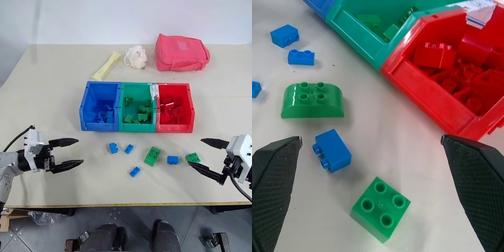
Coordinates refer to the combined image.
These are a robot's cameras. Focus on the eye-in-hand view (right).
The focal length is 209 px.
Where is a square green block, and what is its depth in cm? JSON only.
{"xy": [380, 208], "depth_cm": 14.7}
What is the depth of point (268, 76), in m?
0.241
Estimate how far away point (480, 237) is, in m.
0.072
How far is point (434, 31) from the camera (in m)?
0.222
